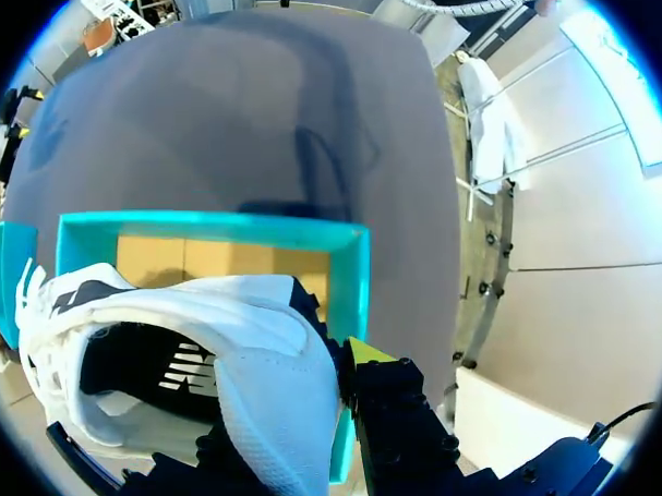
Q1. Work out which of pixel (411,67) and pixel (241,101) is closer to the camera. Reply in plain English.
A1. Of pixel (411,67) and pixel (241,101), the shallower in depth is pixel (241,101).

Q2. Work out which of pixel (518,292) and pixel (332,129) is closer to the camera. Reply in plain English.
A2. Of pixel (518,292) and pixel (332,129), the shallower in depth is pixel (332,129).

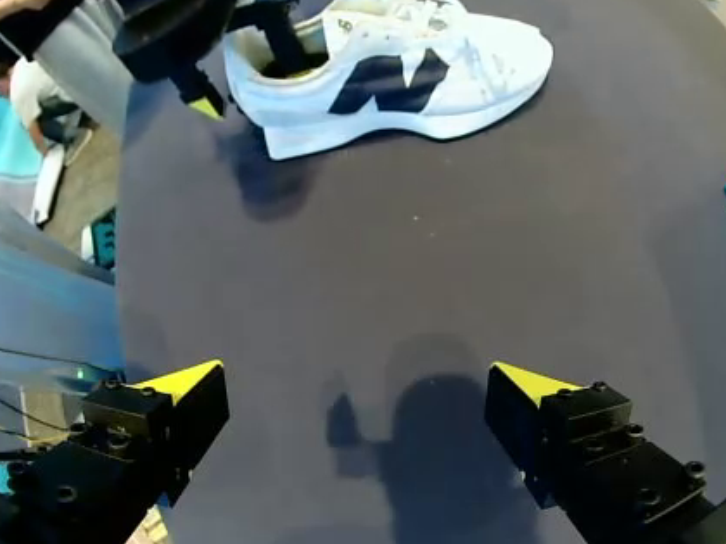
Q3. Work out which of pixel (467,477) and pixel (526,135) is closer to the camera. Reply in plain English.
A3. Of pixel (467,477) and pixel (526,135), the shallower in depth is pixel (467,477).

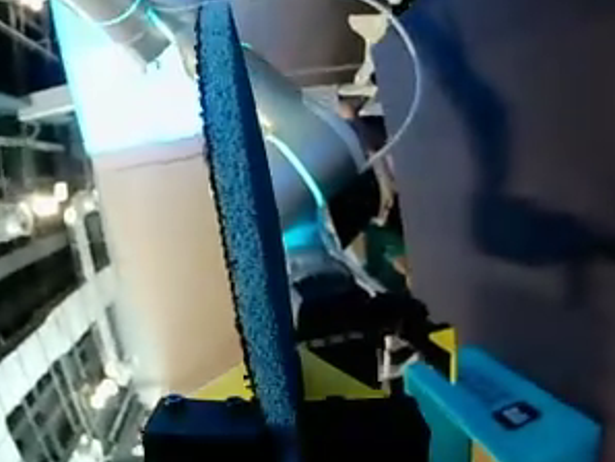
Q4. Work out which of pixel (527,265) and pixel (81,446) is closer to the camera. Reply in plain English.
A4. Of pixel (527,265) and pixel (81,446), the shallower in depth is pixel (527,265).

